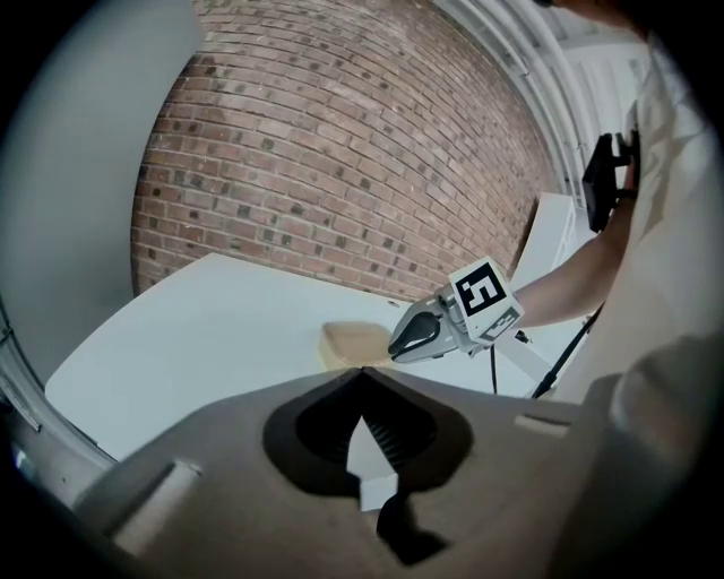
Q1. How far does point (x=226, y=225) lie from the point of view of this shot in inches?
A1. About 18.6 inches

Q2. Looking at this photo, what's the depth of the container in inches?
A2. About 14.7 inches

